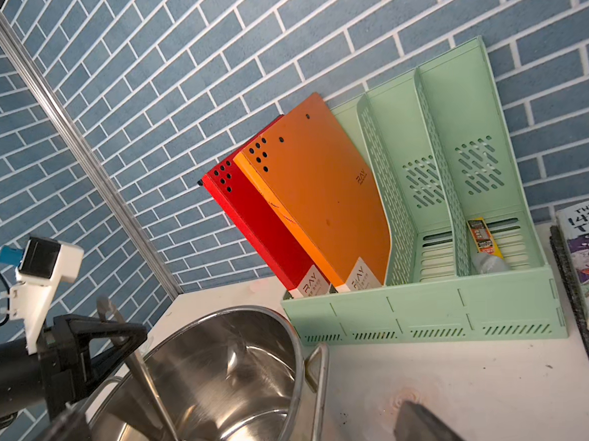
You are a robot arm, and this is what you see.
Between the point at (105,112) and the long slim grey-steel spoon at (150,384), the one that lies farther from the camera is the point at (105,112).
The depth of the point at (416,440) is 90 mm.
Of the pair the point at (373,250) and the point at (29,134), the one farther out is the point at (29,134).
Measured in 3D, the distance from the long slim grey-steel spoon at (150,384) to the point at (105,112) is 694 mm.
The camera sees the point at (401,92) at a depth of 574 mm.
